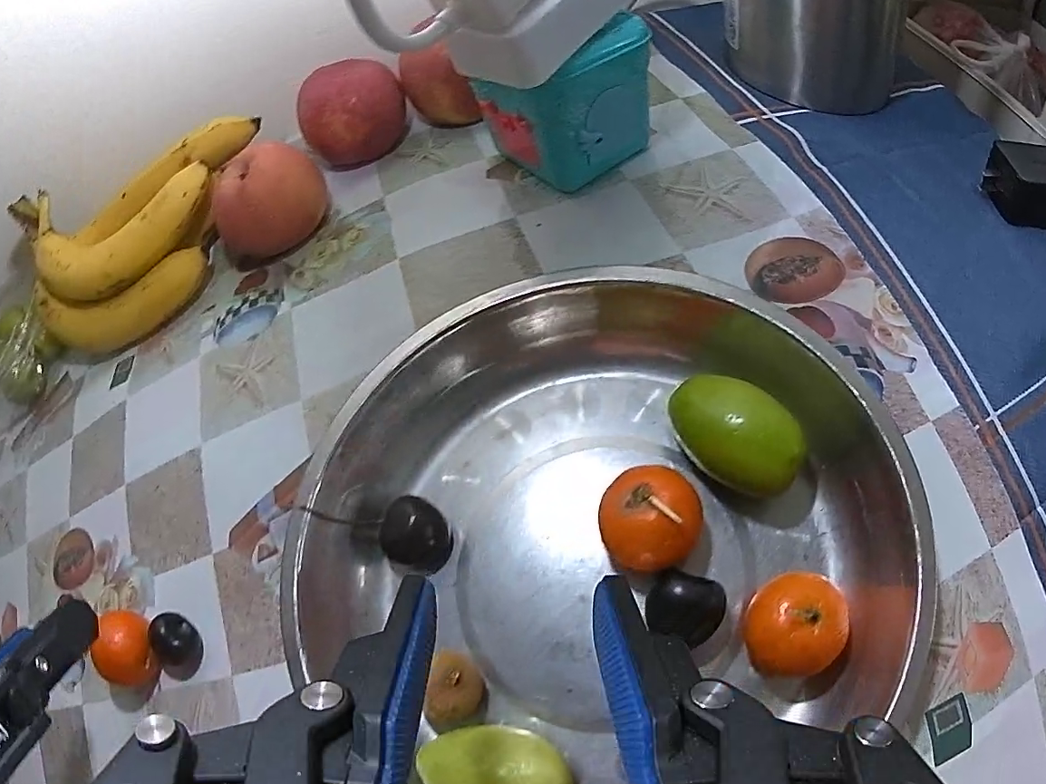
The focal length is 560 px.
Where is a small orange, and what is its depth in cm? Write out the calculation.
Position in the image: (650, 511)
Opposite edges: (650, 465), (650, 571)
Apparent size = 571 - 465 = 106 px
Real size ≈ 3.6 cm
Depth = focal length × real size / apparent size = 560 × 3.6 / 106 = 19.0 cm
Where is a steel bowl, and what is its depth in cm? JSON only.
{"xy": [509, 412], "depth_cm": 23.7}
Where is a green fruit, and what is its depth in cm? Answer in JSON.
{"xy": [499, 780], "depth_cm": 15.6}
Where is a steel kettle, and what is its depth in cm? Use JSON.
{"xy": [837, 57], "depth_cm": 24.0}
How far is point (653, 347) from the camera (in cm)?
22.5
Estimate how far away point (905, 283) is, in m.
0.219
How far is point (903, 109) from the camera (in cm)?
26.3
